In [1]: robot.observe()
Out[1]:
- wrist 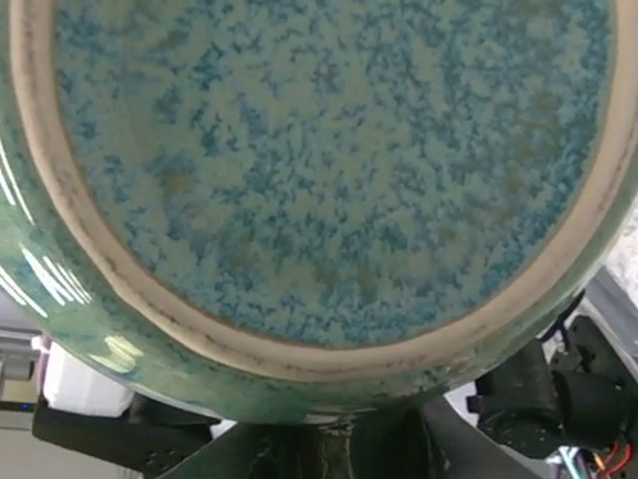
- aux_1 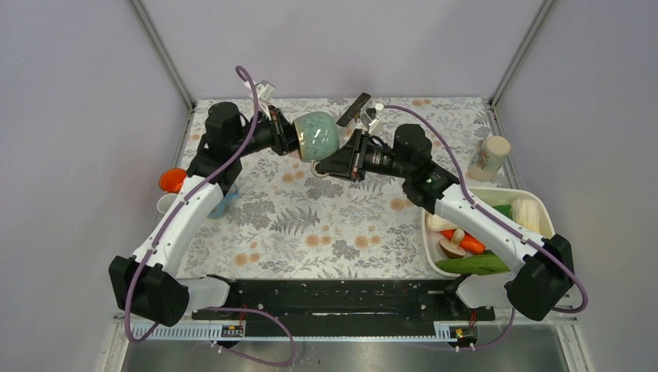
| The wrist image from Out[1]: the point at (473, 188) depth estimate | 9.6 centimeters |
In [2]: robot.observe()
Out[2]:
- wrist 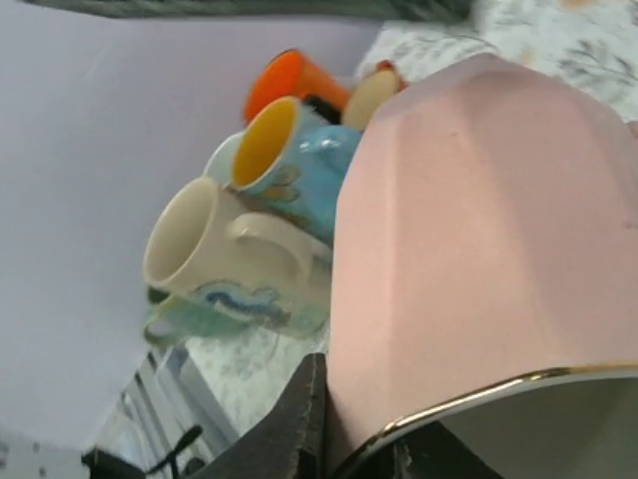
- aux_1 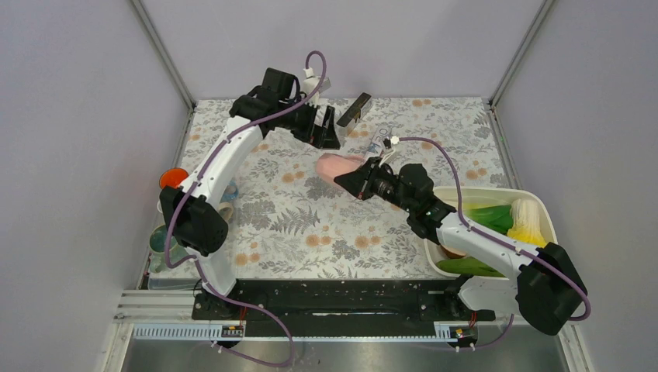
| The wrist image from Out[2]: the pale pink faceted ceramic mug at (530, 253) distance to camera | 9.8 centimeters |
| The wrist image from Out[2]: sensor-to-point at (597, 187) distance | 11.2 centimeters |
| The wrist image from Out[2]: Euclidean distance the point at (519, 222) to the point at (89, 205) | 65.9 centimeters |
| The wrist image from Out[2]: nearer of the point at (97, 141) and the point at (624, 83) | the point at (624, 83) |
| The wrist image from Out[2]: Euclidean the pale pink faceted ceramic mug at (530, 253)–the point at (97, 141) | 65.0 centimeters |
